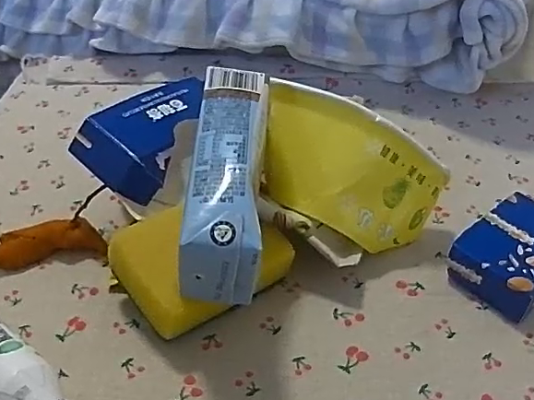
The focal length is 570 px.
- To get to the light blue carton near (219, 257), must the small blue box near (505, 257) move right or left in the picture?
- left
- With the small blue box near (505, 257) as the goal, is the required motion of the white bottle to the left or to the right in the image?
- right
- Would you say the light blue carton near (219, 257) is wider than 1 centimeter?
- yes
- Moving the white bottle toward the small blue box near (505, 257): up or down, as seen in the picture?
- up
- Take the white bottle as the reference point: in the frame, is the light blue carton near (219, 257) up or down from it?
- up
